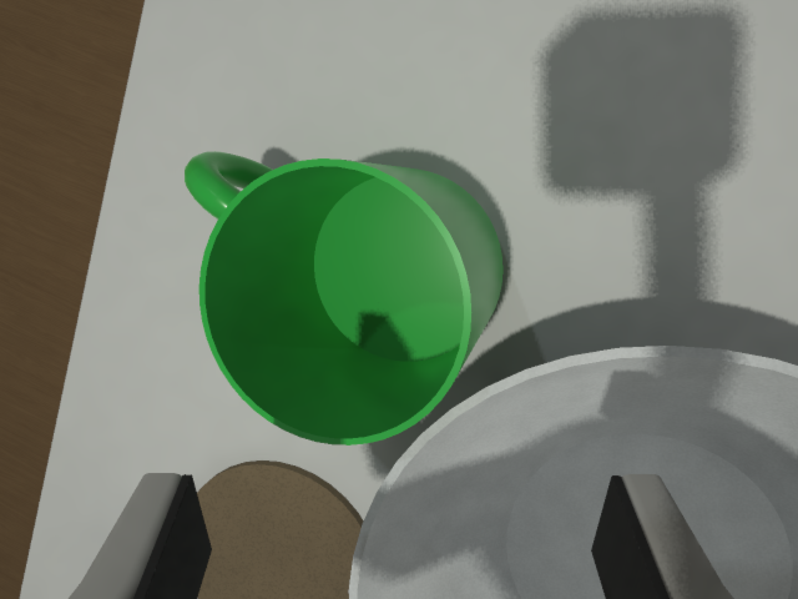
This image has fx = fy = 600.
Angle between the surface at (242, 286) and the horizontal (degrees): 90
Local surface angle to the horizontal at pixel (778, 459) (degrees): 47
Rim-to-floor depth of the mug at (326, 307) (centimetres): 7.1
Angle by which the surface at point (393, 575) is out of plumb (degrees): 36
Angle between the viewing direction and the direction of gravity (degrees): 19
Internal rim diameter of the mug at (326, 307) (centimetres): 6.8
